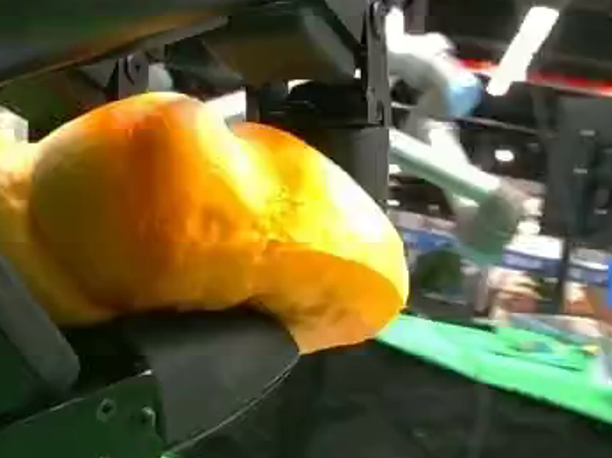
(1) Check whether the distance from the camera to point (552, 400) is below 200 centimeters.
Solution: yes
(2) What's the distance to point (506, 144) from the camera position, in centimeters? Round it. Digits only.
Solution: 508
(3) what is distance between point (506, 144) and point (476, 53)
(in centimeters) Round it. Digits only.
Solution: 69
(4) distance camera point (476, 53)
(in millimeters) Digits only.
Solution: 5036
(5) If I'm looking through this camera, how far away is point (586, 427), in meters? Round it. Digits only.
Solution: 0.85
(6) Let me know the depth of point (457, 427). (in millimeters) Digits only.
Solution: 872
